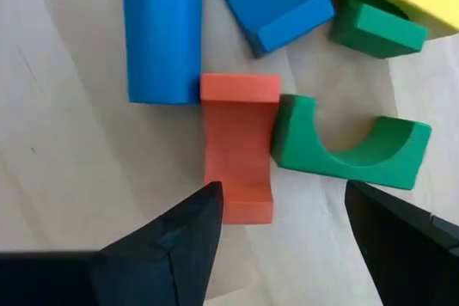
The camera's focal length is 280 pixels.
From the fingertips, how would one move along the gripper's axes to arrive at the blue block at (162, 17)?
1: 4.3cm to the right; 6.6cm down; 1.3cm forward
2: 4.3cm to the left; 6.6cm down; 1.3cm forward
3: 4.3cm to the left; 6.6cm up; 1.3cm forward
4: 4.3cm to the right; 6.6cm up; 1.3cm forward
3
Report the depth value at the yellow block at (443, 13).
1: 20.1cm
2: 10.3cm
2
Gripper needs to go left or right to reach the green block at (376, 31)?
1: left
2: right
2
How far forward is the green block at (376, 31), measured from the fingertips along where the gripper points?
1.6cm
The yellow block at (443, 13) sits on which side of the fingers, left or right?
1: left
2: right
2
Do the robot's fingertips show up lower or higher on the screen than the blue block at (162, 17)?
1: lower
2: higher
1
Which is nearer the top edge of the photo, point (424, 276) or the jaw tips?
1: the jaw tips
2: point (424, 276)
1
